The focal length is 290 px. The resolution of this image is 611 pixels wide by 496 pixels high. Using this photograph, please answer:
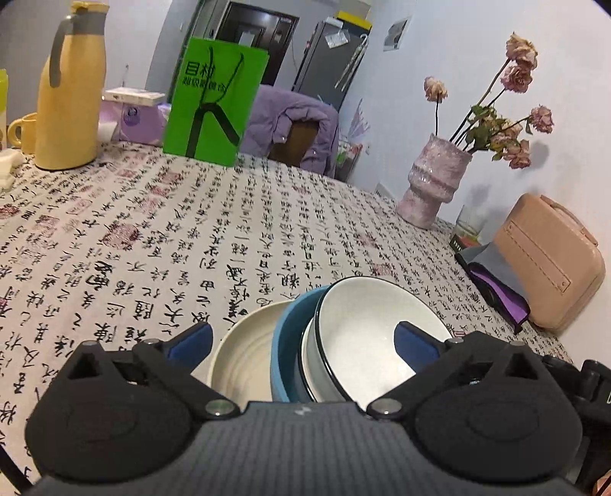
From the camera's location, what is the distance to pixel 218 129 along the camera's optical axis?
0.570 meters

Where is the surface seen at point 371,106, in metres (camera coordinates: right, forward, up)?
(0.561, 2.122, 1.233)

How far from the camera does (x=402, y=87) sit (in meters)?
1.671

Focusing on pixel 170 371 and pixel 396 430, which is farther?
pixel 170 371

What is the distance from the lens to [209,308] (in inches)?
10.98

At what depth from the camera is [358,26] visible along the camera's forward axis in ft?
8.036

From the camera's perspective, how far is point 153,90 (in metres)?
2.368

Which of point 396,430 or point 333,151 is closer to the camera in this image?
point 396,430

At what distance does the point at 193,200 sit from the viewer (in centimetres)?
44.3

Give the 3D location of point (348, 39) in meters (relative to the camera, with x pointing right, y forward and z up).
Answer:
(0.481, 2.470, 2.356)

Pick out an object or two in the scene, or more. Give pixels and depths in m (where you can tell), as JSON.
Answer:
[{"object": "blue bowl", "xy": [290, 343]}, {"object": "cream bowl", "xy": [244, 355], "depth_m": 0.221}, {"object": "green paper bag", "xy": [214, 102], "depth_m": 0.534}, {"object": "pink case", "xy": [546, 263], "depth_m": 0.496}, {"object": "yellow thermos", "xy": [70, 88]}, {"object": "yellow mug", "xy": [23, 131]}]

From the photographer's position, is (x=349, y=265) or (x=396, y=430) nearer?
(x=396, y=430)

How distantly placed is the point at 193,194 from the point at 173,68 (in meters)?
3.361

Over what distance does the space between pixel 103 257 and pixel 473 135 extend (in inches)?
30.81

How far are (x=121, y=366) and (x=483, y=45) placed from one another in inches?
64.39

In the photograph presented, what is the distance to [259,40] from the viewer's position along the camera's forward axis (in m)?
3.762

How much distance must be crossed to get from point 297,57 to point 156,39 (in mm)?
2799

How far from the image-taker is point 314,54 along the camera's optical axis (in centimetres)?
257.6
